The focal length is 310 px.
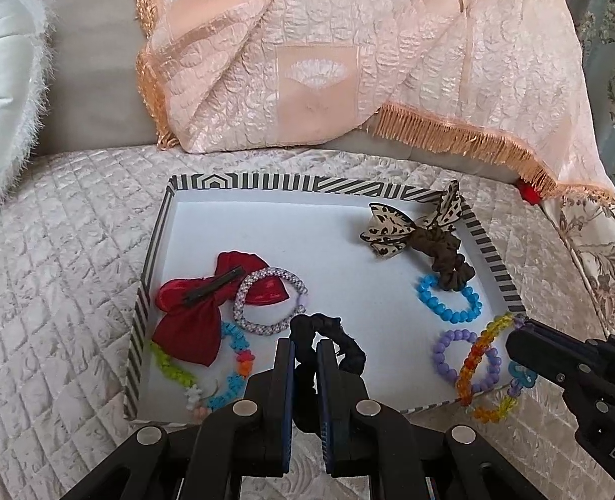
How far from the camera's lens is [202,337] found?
0.658 ft

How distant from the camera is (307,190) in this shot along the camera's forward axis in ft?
1.042

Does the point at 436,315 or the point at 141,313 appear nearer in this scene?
the point at 141,313

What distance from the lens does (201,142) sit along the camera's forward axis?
0.370 m

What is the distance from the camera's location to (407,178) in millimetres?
414

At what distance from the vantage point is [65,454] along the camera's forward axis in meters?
0.131

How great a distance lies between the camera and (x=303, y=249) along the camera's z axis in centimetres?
28.7

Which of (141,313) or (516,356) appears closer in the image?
(516,356)

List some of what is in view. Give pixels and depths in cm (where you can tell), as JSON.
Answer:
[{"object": "red bow", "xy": [201, 309], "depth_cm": 21.1}, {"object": "blue bead bracelet", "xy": [449, 299]}, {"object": "multicoloured bead bracelet", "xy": [482, 364]}, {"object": "coloured bead chain", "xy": [231, 393]}, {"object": "peach fringed blanket", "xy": [356, 48], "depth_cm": 31.8}, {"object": "striped-rim white tray", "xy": [321, 184], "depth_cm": 31.4}]

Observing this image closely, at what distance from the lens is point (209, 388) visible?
0.190 metres

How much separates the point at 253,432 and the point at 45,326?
0.815 ft

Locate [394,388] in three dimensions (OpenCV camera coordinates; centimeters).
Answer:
(6.7, 10.4, 21.3)

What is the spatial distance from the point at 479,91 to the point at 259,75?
0.991ft

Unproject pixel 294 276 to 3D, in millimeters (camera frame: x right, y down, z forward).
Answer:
(-11, 22, 253)

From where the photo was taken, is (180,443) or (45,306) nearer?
(180,443)

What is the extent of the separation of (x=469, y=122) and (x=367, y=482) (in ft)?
1.487

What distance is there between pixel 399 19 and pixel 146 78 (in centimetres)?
31.6

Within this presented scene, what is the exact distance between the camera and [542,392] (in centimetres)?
22.2
